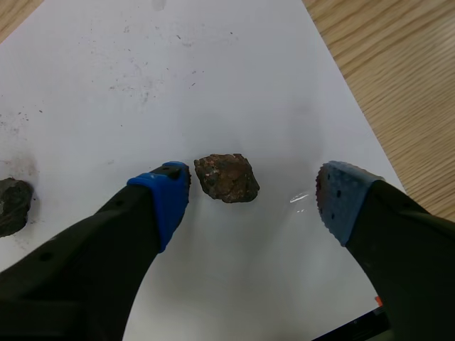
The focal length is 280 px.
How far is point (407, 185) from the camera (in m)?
0.12
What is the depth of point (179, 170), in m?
0.12
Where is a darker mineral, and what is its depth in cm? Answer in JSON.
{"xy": [11, 206], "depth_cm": 11.7}
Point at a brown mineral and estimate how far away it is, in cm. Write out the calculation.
Location: (227, 177)
Edge pixels: (199, 179), (254, 177)
Span in the image = √((254 - 199)² + (179 - 177)²) = 55 px
Actual span ≈ 2.2 cm
Distance = focal length × actual span / span in the image = 280 × 2.2 / 55 = 11.2 cm
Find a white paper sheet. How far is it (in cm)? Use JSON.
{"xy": [214, 65], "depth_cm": 10.6}
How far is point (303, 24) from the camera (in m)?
0.10
